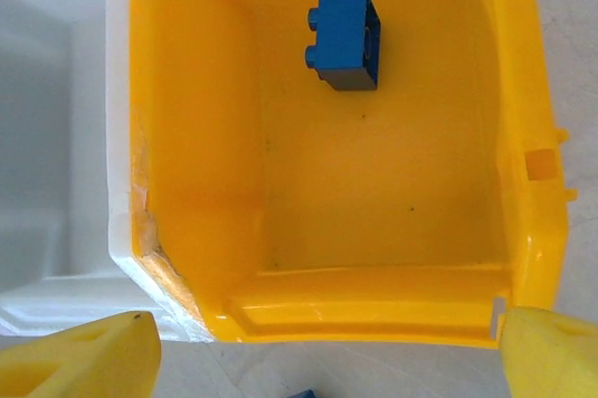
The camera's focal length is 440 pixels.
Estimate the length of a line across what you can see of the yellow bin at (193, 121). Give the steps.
Physical size ≈ 12.1 cm
Opposite edges: (131, 122), (553, 122)
Size in pixels = 553 − 131 = 422 px
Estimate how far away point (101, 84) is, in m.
0.25
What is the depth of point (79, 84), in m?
0.25
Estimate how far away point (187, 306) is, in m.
0.15
